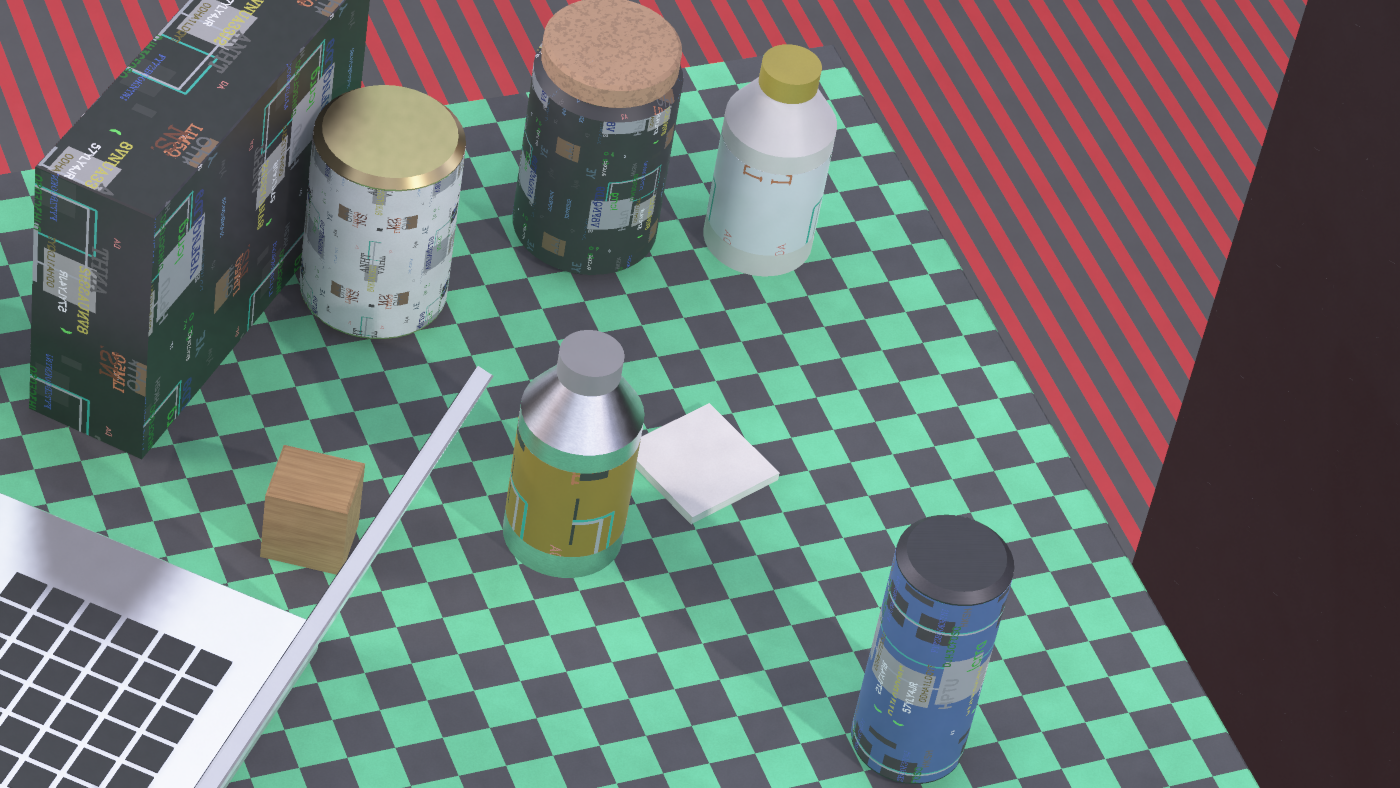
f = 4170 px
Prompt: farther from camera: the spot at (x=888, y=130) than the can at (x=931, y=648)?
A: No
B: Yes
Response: B: Yes

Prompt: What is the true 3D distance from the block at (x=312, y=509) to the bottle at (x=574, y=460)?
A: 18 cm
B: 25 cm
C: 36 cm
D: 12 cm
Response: D: 12 cm

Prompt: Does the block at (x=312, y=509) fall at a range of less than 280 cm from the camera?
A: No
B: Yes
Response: B: Yes

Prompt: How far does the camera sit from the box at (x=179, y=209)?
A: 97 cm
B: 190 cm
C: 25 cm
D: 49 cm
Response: B: 190 cm

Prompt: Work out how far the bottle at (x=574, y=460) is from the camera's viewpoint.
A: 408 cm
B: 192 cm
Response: B: 192 cm

